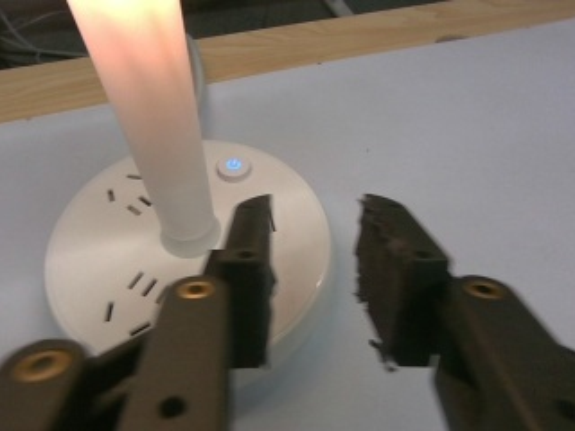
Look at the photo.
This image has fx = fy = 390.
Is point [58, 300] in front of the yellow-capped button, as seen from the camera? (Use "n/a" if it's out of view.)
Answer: n/a
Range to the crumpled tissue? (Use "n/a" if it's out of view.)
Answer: n/a
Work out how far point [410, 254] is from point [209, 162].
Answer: 12.9 centimetres
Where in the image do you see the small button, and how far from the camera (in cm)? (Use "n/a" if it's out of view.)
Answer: [232, 166], 18.4 centimetres
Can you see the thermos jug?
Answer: No
